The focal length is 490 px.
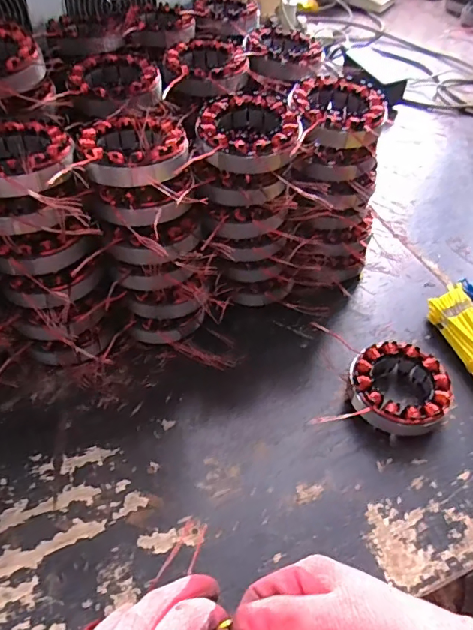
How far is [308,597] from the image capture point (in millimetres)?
260

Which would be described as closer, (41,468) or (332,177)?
(41,468)

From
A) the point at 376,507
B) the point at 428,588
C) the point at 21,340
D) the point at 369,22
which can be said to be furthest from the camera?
the point at 369,22

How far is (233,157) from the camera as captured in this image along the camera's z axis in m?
0.389

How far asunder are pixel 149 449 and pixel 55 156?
240 mm

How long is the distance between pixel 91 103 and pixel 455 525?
1.547 feet

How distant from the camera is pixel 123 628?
0.247 meters

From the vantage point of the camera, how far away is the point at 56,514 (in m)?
0.360

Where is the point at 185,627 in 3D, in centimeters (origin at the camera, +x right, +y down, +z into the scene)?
(-2.6, 15.8, 24.7)

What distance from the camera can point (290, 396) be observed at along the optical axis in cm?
44.5

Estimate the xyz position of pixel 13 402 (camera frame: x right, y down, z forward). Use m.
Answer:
(-0.195, 0.076, 0.426)

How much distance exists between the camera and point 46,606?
1.043ft

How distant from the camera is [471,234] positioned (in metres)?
0.618

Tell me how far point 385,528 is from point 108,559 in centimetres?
20.3

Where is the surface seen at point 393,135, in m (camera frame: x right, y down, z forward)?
(0.278, -0.319, 0.864)

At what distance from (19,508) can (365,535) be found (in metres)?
0.257

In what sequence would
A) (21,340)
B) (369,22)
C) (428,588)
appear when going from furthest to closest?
(369,22) > (21,340) > (428,588)

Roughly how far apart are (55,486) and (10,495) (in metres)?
0.033

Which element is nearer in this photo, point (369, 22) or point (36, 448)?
point (36, 448)

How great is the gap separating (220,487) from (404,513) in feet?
0.469

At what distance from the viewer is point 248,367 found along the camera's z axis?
1.517ft

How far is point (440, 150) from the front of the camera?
79.0cm
